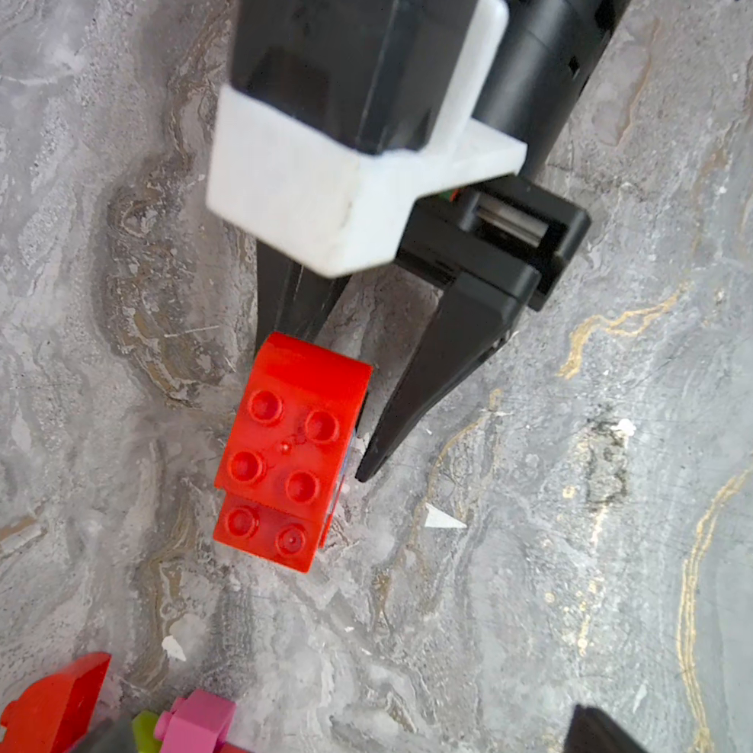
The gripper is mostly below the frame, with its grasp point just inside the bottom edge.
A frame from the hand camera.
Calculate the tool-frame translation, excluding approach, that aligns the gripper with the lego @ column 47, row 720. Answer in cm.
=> Left by 11.7 centimeters, down by 9.0 centimeters.
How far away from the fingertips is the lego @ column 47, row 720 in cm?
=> 16.3 centimeters.
